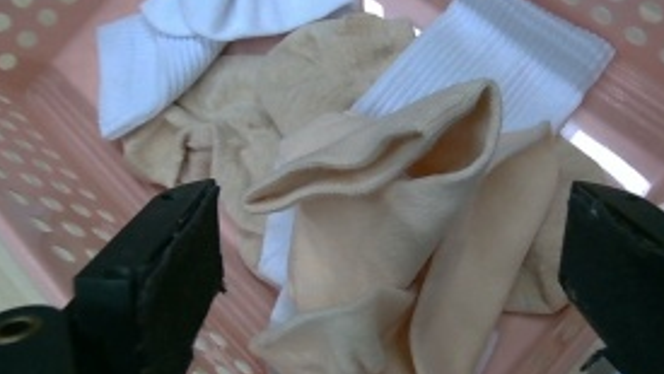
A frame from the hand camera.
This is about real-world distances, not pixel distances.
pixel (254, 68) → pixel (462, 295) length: 14.0 centimetres
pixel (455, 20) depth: 22.1 centimetres
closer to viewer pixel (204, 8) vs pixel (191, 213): pixel (191, 213)
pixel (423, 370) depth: 16.3 centimetres
